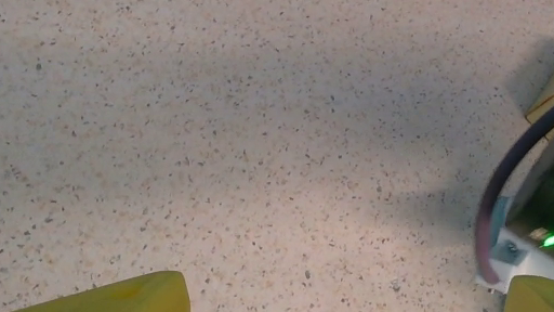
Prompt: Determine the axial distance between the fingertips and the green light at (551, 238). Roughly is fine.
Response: 0.06m

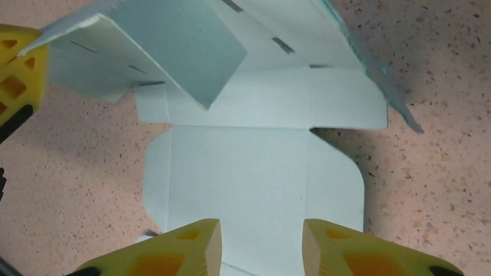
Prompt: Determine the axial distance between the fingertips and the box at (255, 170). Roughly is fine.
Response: 0.12m

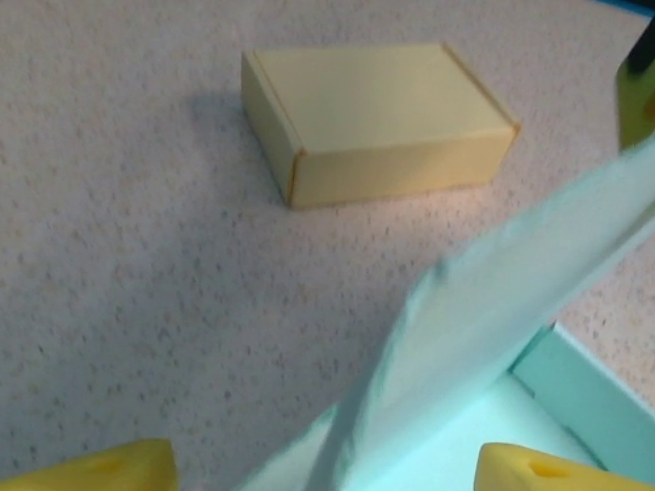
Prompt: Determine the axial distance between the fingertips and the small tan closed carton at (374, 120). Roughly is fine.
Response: 0.24m

